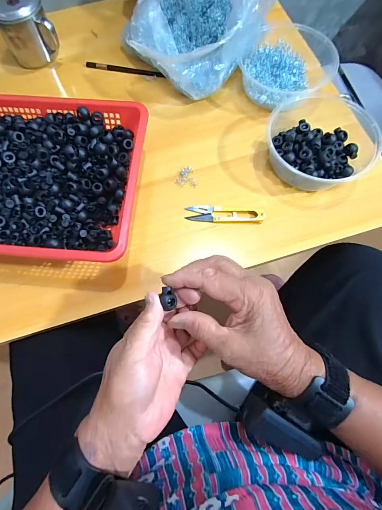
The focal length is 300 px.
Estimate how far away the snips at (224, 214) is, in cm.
41.5
